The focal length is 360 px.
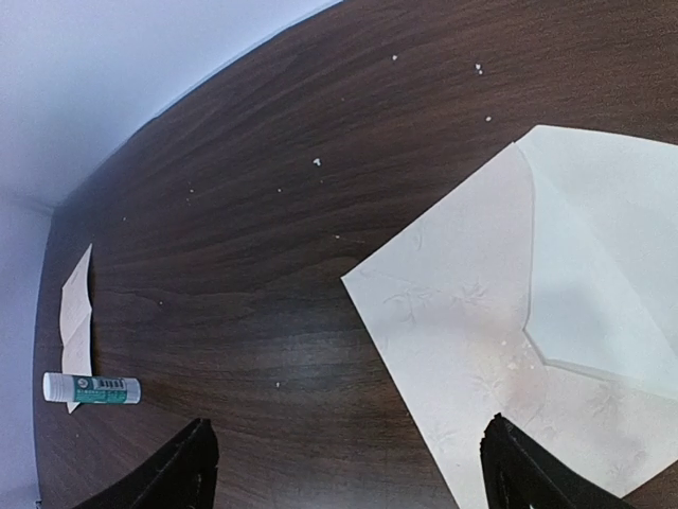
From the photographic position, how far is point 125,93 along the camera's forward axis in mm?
381

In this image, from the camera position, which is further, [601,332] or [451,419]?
[451,419]

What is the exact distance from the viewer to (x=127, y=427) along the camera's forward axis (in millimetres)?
276

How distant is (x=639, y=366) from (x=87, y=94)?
1.951 ft

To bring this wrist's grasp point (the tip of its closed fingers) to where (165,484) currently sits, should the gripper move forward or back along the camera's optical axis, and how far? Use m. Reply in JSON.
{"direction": "back", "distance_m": 0.031}

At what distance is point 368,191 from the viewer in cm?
19.4

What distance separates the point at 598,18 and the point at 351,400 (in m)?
0.253

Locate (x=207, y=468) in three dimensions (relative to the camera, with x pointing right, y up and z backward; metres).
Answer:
(-0.039, -0.061, -0.084)

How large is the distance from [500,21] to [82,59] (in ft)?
1.454

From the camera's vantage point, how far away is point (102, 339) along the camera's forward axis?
33.7 cm

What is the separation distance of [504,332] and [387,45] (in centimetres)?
19.3

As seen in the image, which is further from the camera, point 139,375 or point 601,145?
point 139,375

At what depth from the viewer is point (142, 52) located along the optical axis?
0.321 meters

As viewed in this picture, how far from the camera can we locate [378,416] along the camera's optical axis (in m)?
0.160

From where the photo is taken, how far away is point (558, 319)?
0.421 ft

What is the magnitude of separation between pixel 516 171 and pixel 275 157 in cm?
15.8

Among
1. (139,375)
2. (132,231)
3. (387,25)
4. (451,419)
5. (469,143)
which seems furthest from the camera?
(132,231)

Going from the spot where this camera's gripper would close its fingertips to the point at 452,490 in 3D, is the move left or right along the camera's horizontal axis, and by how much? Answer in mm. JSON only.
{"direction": "right", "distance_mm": 47}

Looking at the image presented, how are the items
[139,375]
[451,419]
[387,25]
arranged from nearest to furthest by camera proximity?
[451,419] → [387,25] → [139,375]

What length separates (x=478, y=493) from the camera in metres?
0.125

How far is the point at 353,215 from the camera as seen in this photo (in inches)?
7.68

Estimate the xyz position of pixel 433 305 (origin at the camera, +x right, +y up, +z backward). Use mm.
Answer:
(41, -24, -159)

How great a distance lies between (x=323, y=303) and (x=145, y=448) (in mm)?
230

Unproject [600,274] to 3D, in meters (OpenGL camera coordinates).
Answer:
(0.106, -0.009, -0.123)

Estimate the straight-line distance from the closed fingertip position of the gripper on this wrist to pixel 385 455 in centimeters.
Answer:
7.6

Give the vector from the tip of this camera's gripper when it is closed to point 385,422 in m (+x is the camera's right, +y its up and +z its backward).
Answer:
(0.018, -0.026, -0.065)

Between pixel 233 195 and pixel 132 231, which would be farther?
pixel 132 231
